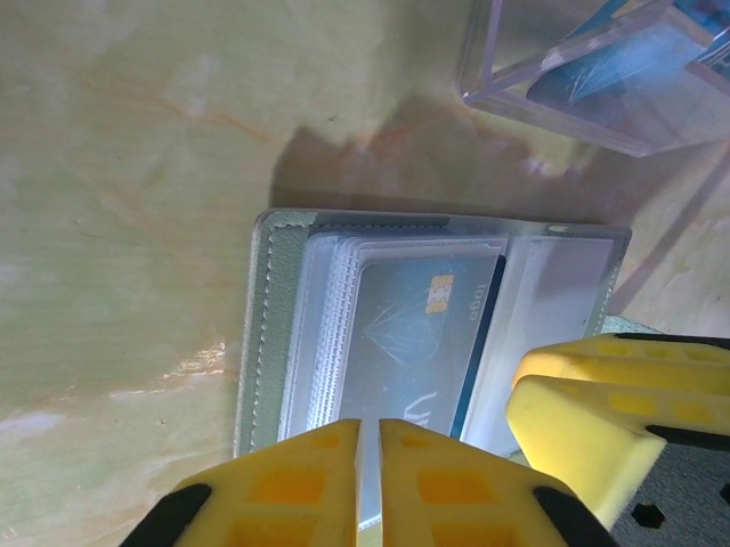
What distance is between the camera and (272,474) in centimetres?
7.0

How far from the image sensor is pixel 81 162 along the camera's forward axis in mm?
79

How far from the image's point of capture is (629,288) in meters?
0.214

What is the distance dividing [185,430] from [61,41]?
85 mm

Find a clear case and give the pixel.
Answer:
[537, 96]

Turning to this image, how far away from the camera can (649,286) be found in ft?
0.742

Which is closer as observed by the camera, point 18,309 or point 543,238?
point 18,309

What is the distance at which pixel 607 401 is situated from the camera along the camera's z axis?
109 millimetres

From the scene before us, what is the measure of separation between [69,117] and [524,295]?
0.442 ft

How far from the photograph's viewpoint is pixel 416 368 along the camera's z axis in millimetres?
128

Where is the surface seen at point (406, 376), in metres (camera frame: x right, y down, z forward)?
(0.012, 0.029, 0.127)

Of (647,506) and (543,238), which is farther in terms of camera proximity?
(543,238)

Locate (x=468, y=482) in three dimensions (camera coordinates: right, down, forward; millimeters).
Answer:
(16, 33, 70)

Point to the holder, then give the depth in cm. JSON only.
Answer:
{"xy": [260, 342], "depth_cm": 11.0}

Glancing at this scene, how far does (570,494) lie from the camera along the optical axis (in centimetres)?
6.3

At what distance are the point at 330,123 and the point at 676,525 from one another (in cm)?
11.5

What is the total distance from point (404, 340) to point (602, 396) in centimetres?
5.2

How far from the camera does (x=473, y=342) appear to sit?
0.459ft

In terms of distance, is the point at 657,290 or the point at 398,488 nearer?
the point at 398,488
